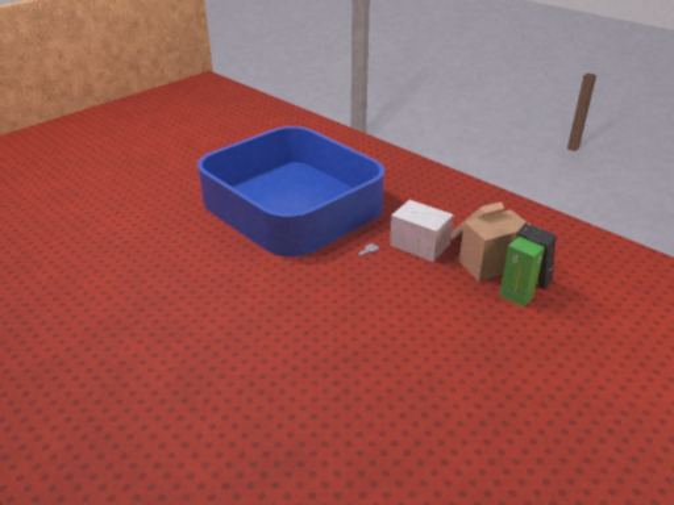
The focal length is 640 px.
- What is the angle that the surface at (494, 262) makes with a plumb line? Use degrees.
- 0 degrees.
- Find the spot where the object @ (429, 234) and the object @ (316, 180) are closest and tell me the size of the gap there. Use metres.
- 0.068 metres.
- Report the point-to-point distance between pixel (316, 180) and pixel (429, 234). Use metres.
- 0.341 metres.
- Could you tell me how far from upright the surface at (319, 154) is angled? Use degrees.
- 0 degrees.
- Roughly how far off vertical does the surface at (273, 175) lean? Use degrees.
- 89 degrees.
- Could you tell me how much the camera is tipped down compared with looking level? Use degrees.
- 36 degrees.
